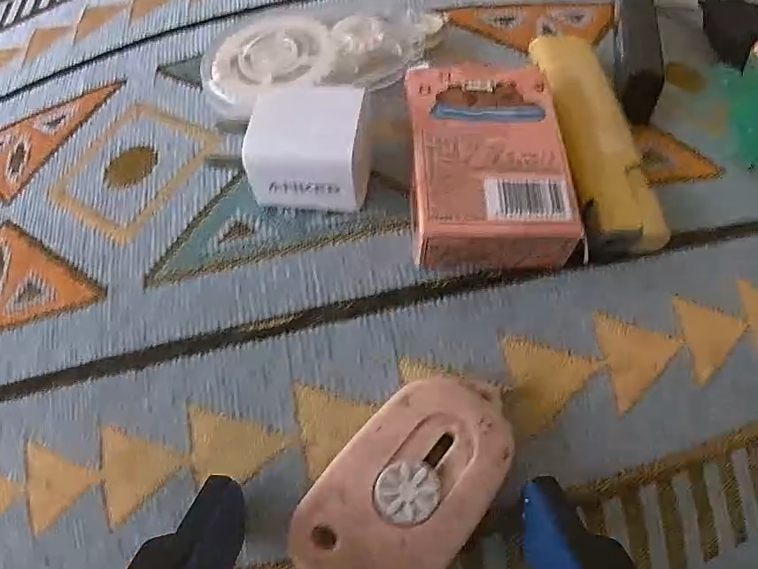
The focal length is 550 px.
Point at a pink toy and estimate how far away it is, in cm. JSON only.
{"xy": [394, 507], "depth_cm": 11.2}
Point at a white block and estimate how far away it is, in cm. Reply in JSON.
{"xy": [305, 155], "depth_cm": 12.2}
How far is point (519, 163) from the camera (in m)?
0.126
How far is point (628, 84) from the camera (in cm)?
14.0
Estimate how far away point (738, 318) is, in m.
0.134
